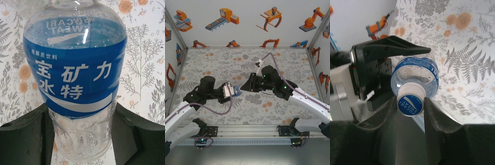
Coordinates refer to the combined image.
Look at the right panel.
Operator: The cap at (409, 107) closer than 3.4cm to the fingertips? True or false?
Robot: True
